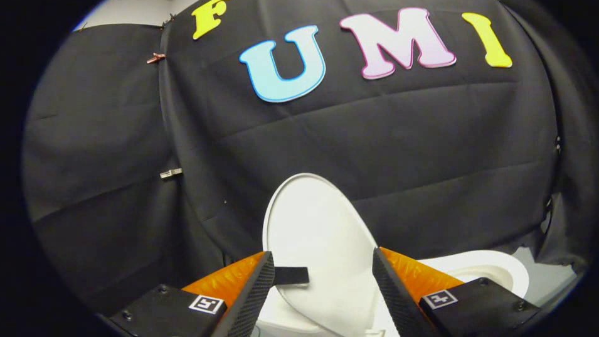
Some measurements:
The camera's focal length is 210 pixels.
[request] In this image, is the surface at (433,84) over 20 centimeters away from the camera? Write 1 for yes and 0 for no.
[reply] 1
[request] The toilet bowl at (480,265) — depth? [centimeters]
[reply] 34.2
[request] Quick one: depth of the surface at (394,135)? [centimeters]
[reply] 63.1
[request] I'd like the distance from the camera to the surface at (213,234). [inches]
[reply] 38.0
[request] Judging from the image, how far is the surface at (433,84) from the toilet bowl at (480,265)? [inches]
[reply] 27.1
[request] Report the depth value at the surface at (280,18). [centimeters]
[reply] 62.7
